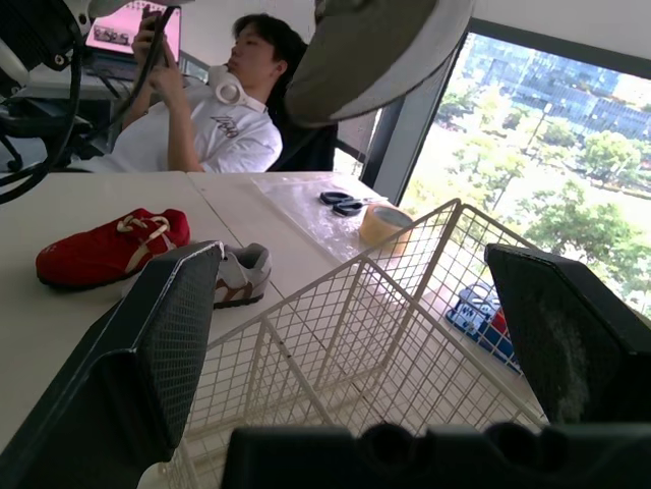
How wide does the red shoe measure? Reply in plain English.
Somewhere near 0.065 m.
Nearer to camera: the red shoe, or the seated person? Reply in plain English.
The red shoe, by the look of it.
